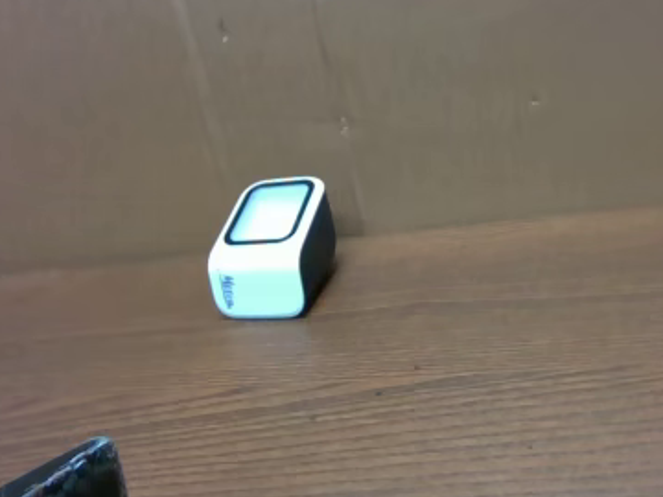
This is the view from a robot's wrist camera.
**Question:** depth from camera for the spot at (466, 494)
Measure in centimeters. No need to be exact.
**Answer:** Approximately 31 centimeters

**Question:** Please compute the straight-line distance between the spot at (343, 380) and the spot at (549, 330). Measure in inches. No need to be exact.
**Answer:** Approximately 6 inches

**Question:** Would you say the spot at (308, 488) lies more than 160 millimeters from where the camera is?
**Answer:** Yep

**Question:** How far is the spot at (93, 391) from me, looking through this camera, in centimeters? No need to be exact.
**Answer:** Approximately 50 centimeters

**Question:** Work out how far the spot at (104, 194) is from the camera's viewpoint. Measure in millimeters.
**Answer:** Approximately 740 millimeters

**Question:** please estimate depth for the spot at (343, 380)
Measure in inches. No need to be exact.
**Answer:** Approximately 17 inches

